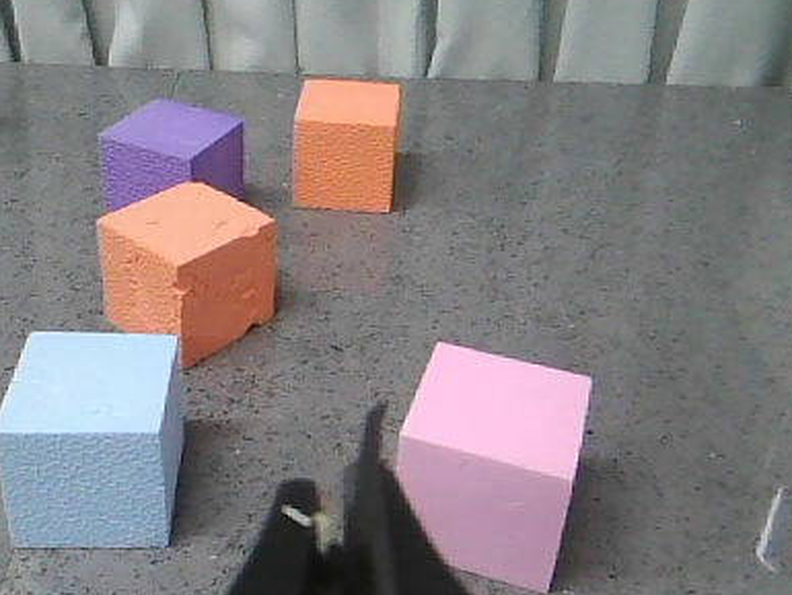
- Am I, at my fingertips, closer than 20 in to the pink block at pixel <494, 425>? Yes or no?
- Yes.
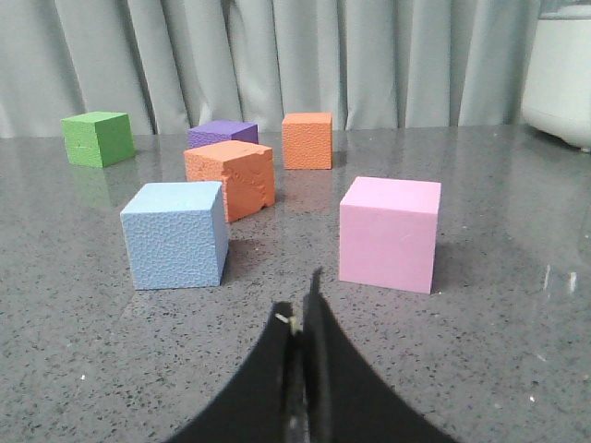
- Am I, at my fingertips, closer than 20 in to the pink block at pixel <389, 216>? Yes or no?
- Yes.
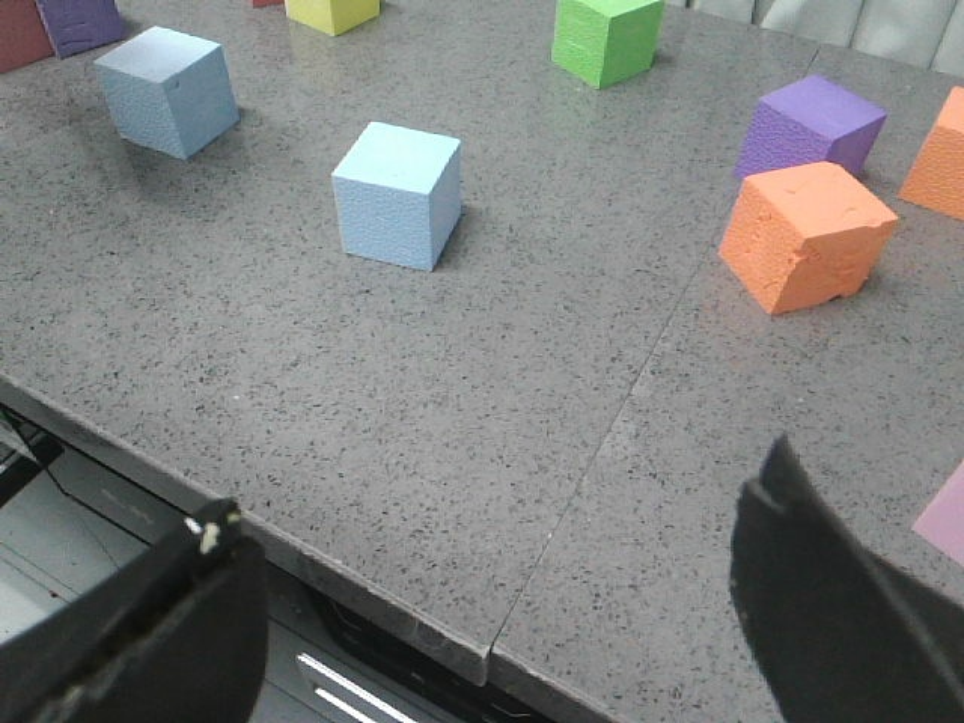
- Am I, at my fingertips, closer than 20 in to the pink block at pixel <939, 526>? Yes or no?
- Yes.
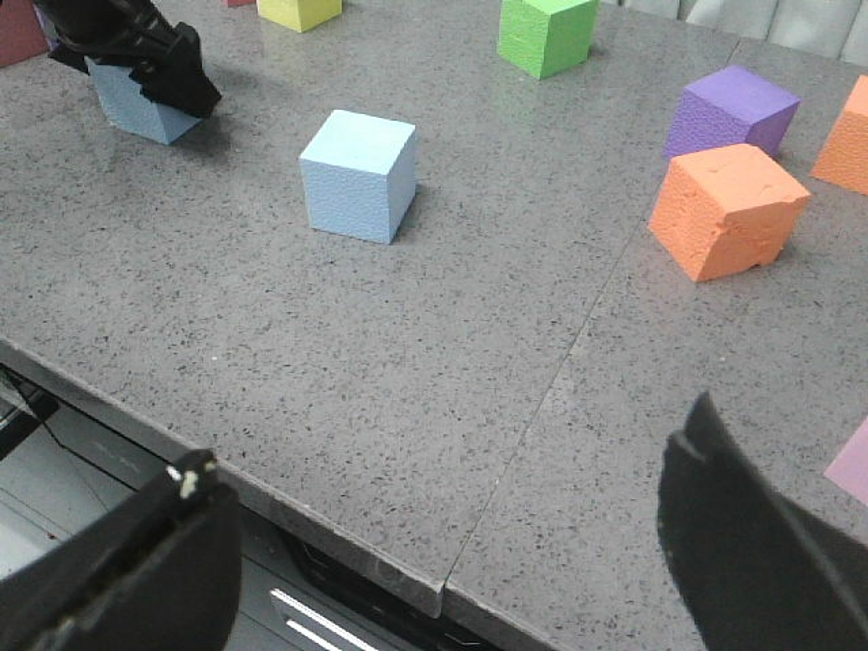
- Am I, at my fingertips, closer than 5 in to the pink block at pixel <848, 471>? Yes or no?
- No.
